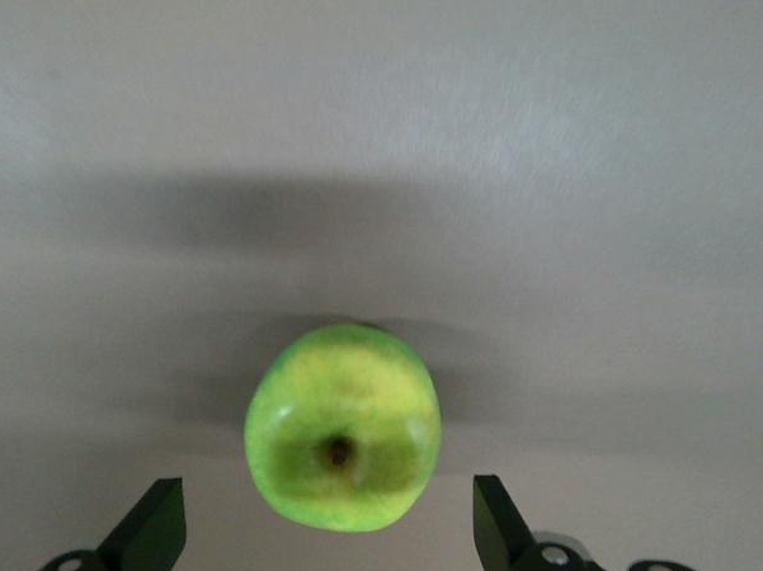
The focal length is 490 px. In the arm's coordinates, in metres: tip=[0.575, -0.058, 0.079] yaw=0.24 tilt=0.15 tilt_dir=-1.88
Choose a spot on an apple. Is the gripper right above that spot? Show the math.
Apple: at (342, 419)
Spot straight below the gripper: (335, 457)
Offset right in the picture ≈ 0.003 m
Offset up in the picture ≈ 0.016 m
Picture right, in the arm's axes = (cos(yaw), sin(yaw)) = (cos(0.24), sin(0.24)) = (0.971, 0.238)
Picture up, in the arm's axes = (-sin(yaw), cos(yaw)) = (-0.238, 0.971)
Move = offset right × picture right + offset up × picture up = 0.003 × (0.971, 0.238) + 0.016 × (-0.238, 0.971) = (-0.001, 0.016) m
Goal = tip + move = (0.575, -0.058) + (-0.001, 0.016) = (0.574, -0.042) m
Distance to move = √((-0.001)² + 0.016²) = 0.016 m
Lined up (within 0.02 m)? 0.016 < 0.02, so yes
